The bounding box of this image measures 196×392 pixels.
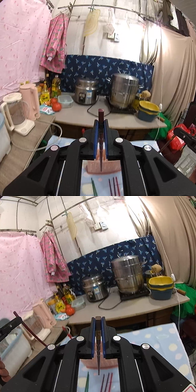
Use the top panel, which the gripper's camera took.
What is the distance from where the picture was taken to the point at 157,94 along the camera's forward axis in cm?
105.3

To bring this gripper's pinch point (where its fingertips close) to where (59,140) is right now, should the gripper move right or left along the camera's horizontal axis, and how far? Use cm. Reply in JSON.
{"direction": "left", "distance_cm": 24.9}

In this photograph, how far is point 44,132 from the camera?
0.475 m

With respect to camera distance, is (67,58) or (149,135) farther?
(67,58)

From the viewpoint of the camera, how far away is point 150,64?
3.600 feet

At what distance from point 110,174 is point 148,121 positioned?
0.646m

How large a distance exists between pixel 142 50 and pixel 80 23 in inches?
37.58

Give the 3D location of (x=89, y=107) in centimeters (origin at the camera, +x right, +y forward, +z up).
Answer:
(-8.9, 94.4, -9.6)

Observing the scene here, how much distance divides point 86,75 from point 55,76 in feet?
1.286

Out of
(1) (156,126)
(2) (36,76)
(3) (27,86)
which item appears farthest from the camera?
(2) (36,76)

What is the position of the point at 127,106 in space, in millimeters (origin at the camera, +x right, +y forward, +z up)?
(296, 903, -85)

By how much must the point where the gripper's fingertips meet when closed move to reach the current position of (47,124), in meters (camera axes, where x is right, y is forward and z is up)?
(-0.352, 0.426, -0.144)

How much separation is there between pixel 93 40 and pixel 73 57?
35.8 centimetres

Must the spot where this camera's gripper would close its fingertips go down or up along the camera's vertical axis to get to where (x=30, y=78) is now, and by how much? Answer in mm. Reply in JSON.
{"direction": "up", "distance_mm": 247}

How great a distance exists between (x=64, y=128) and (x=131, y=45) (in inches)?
52.71

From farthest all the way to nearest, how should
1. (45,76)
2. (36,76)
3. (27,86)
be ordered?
(45,76), (36,76), (27,86)

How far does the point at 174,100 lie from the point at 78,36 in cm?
163.1

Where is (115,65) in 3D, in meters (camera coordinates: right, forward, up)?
(0.223, 1.092, 0.407)

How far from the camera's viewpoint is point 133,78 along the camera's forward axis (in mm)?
781

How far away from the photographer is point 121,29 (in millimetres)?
1014

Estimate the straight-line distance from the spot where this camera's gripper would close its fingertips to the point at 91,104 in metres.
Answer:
0.864

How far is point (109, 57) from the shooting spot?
3.470 feet

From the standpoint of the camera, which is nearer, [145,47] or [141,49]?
[145,47]

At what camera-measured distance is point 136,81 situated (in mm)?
800

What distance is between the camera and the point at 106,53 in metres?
1.145

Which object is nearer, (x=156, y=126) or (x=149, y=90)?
(x=156, y=126)

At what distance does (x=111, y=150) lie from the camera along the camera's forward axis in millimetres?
65
